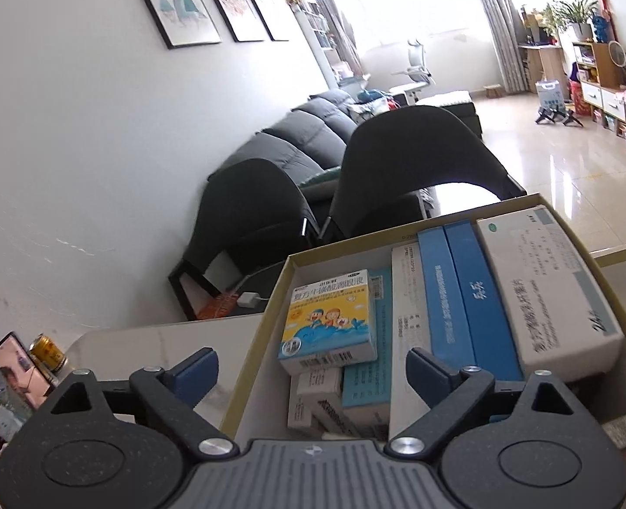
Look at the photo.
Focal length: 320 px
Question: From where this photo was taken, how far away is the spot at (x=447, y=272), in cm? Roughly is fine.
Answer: approx. 22 cm

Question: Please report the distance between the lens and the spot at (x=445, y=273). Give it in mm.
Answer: approx. 222 mm

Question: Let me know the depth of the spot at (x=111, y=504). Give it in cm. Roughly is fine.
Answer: approx. 4 cm

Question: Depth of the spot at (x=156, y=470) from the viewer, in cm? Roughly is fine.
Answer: approx. 5 cm

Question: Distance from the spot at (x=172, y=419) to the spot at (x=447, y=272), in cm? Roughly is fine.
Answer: approx. 21 cm

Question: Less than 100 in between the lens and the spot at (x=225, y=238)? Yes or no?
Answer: yes

